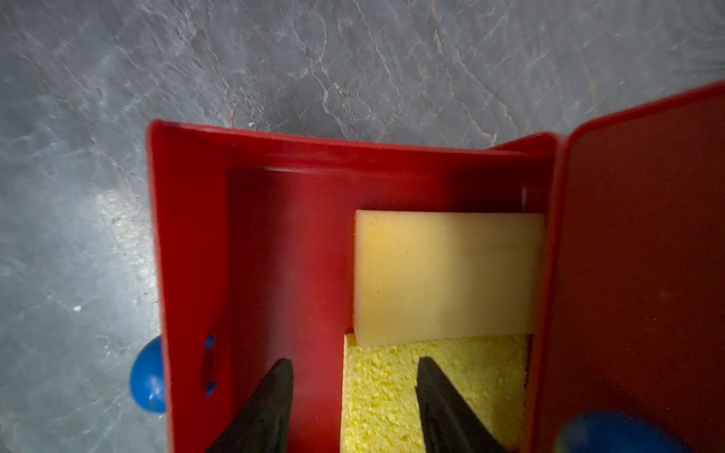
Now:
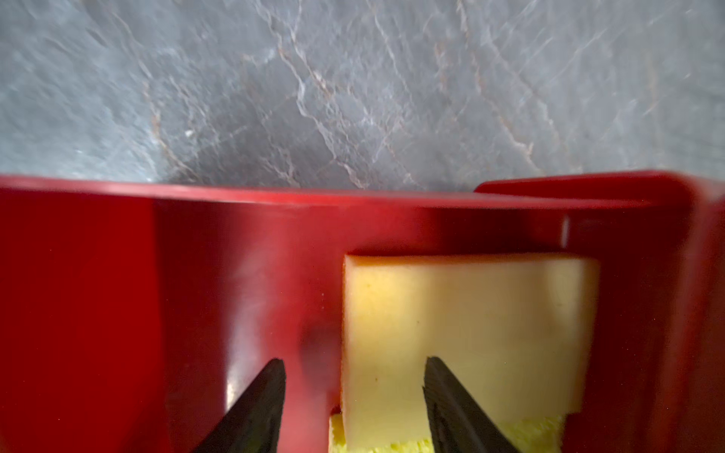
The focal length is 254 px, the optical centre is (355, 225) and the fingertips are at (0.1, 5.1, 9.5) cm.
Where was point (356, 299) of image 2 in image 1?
[363, 236]
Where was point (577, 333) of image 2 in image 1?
[528, 267]
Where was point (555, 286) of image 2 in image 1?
[510, 232]
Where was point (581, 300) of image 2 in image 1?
[529, 242]
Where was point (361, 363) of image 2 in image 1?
[368, 280]
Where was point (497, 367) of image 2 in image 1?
[467, 291]
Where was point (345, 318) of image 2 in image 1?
[355, 256]
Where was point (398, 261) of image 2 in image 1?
[393, 210]
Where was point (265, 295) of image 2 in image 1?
[300, 239]
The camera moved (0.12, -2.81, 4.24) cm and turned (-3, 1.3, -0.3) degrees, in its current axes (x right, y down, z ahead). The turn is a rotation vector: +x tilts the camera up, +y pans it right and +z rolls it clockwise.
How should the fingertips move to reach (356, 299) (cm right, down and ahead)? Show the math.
Match in image 1: (363, 236)
Lens distortion: small
Without the rotation = (363, 236) rotated by (3, -1.3, 0.3) degrees = (357, 223)
Shift in y = 223 - 299 = -76 px
Pixels from centre = 223 - 225 = -2 px
Depth = (focal length * move down - pixels from centre * move ahead) / shift = (254 * (-2.81) - (-2) * 4.24) / (-76) = (-713.74 - (-8.48)) / (-76) = -705.26 / (-76) = 9.3 cm
Right of the camera ~ 0.1 cm
Down from the camera ~ 2.5 cm
From the fingertips = (right, down, depth) - fingertips = (0.1, 2.5, 9.3) - (0.1, 5.1, 9.5) = (0.0, -2.6, -0.2) cm
Is that point where the fingertips would close? no
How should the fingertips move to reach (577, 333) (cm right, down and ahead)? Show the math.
Match in image 1: (528, 267)
Lens distortion: small
Without the rotation = (528, 267) rotated by (3, -1.3, 0.3) degrees = (518, 254)
Shift in y = 254 - 333 = -79 px
Pixels from centre = 254 - 225 = 29 px
Depth = (focal length * move down - pixels from centre * move ahead) / shift = (254 * (-2.81) - 29 * 4.24) / (-79) = (-713.74 - 122.96) / (-79) = -836.7 / (-79) = 10.6 cm
Right of the camera ~ 9.3 cm
Down from the camera ~ 4.2 cm
From the fingertips = (right, down, depth) - fingertips = (9.3, 4.2, 10.6) - (0.1, 5.1, 9.5) = (9.2, -0.9, 1.1) cm
Is that point where the fingertips would close? no
